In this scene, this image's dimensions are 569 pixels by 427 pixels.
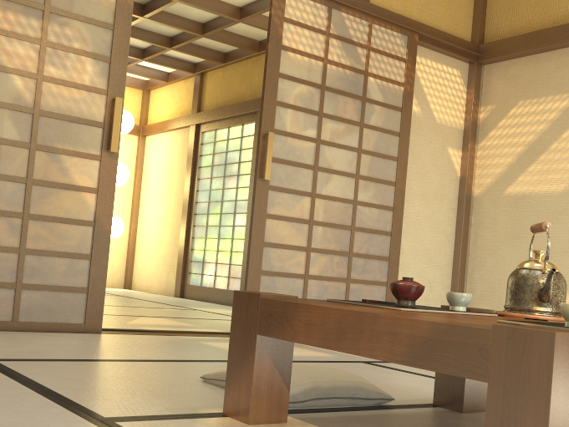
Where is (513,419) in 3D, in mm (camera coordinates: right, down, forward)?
(407, 366, 1320)

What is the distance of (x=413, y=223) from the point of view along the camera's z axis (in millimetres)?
5644

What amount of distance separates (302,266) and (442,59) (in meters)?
2.14

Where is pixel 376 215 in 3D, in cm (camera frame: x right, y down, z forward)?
(65, 1, 527)

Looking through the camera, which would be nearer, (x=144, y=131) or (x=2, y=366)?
(x=2, y=366)

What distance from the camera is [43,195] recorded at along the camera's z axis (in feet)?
12.5

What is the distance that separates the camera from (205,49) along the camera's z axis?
29.3ft

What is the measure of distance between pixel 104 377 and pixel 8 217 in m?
1.54

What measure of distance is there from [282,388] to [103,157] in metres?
2.37

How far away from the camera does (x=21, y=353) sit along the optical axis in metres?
2.90

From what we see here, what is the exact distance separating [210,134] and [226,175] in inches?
27.7

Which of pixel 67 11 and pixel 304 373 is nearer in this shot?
pixel 304 373

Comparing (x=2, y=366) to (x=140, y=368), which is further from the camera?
(x=140, y=368)

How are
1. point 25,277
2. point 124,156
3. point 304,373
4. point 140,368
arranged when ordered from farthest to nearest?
point 124,156
point 25,277
point 140,368
point 304,373

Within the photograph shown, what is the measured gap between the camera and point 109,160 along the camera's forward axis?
4.04 metres

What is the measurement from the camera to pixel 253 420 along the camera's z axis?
1951 mm

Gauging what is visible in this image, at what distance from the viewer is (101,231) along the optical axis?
13.1ft

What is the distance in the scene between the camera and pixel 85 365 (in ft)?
8.95

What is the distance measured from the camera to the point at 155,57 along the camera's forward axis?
932cm

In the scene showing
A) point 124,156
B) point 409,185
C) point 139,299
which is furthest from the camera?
point 124,156

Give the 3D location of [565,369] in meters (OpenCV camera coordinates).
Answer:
(0.49, 0.27, 1.29)

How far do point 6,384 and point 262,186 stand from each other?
267cm

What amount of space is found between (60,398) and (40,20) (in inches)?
95.1
